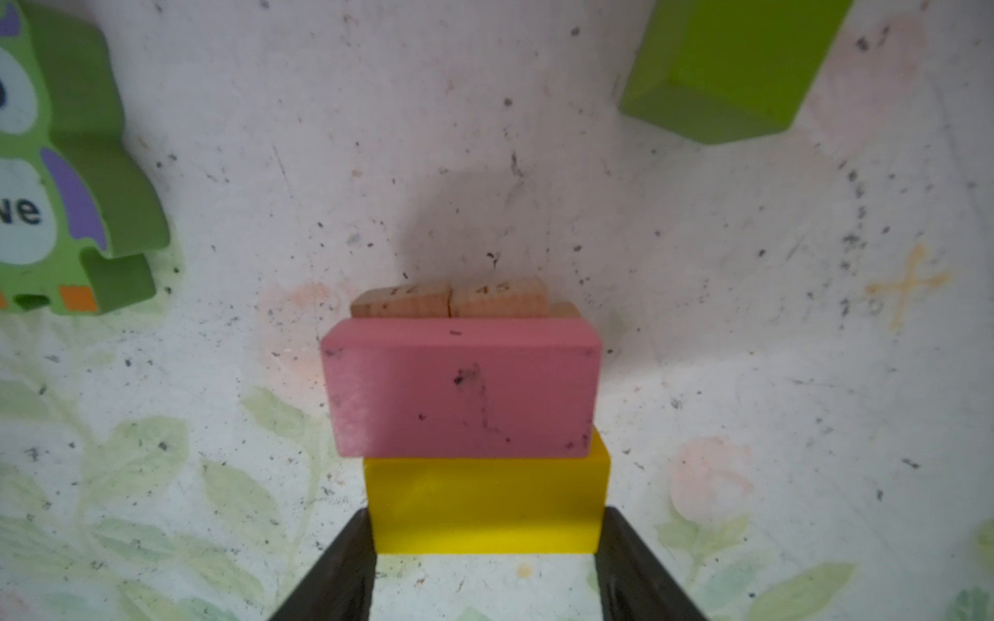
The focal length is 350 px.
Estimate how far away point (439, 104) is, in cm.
9.7
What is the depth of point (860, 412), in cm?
13.1
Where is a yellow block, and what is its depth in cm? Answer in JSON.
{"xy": [485, 511], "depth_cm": 8.7}
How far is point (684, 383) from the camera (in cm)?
12.6
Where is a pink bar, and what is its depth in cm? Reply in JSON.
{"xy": [462, 392], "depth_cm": 7.7}
